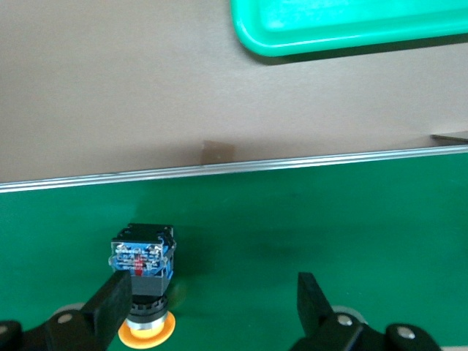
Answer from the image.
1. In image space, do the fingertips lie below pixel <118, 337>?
No.
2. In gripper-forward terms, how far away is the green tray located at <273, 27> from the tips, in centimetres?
8.3 cm in the pointing direction.
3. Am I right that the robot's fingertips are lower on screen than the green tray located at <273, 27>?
Yes.
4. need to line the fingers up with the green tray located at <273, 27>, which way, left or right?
Should be right.
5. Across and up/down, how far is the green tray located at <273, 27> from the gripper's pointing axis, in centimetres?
Shift 4.2 cm right and 17.2 cm up.
